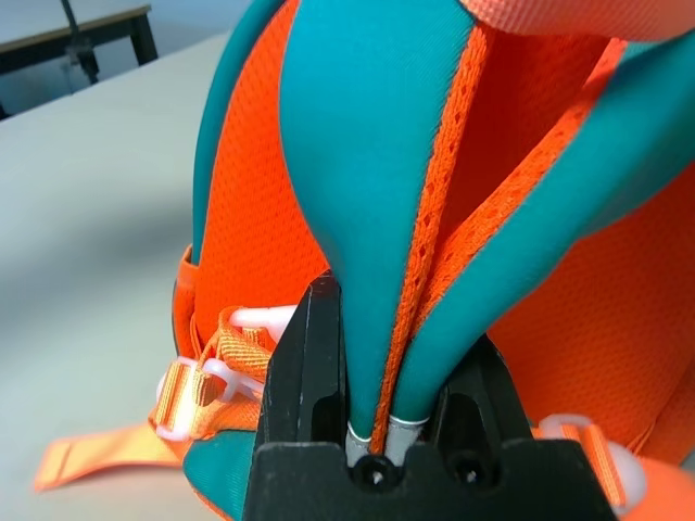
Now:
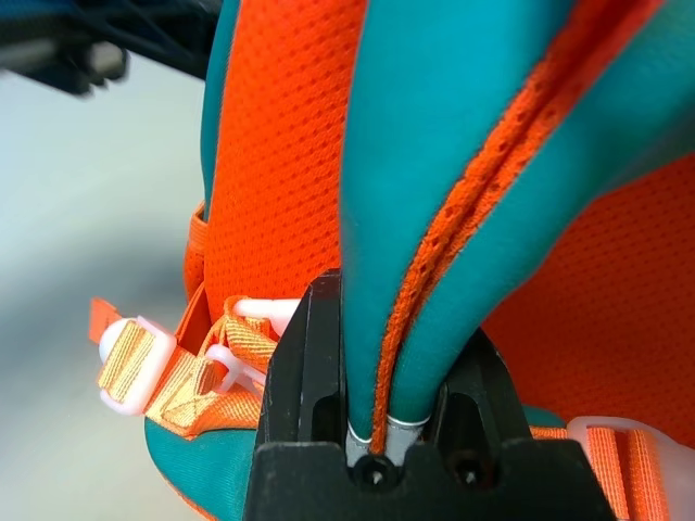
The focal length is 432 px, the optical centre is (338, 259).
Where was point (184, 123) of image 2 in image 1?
[148, 190]
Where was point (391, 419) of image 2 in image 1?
moved
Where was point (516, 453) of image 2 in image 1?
on the gripper
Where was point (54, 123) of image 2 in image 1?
[28, 203]
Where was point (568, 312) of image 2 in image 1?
hidden
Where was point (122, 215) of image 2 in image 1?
[94, 295]
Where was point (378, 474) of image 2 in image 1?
on the gripper
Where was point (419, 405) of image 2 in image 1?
on the gripper
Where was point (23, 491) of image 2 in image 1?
out of view
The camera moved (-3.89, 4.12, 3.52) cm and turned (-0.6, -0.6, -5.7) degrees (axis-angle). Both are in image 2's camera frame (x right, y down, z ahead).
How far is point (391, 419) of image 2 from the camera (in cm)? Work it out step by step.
In image 1: it moved, so can't triangulate
Estimated depth ≈ 7.9 cm
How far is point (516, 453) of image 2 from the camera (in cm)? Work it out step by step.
In image 1: it moves with the camera, so can't triangulate
Estimated depth ≈ 6.2 cm
